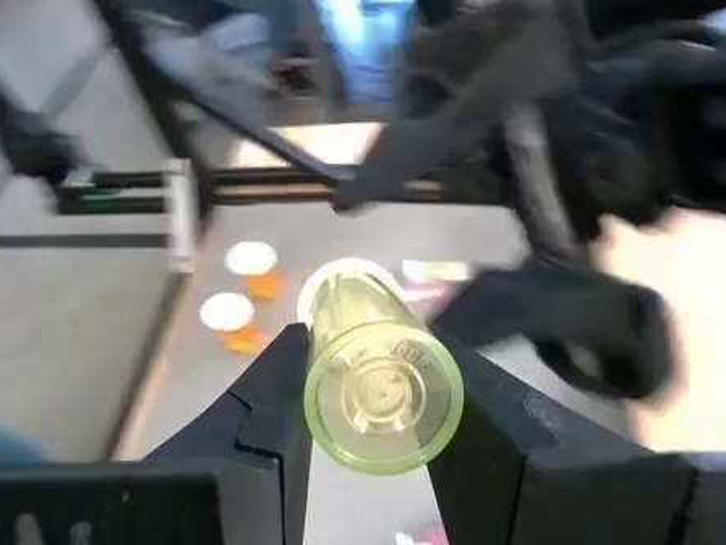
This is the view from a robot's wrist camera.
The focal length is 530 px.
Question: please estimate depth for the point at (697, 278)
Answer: 545 millimeters

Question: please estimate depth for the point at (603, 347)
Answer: 194 millimeters

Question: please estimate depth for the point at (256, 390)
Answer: 74 millimeters

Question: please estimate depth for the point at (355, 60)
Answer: 2214 millimeters

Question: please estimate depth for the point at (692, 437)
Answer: 456 millimeters

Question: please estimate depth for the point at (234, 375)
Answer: 600 millimeters

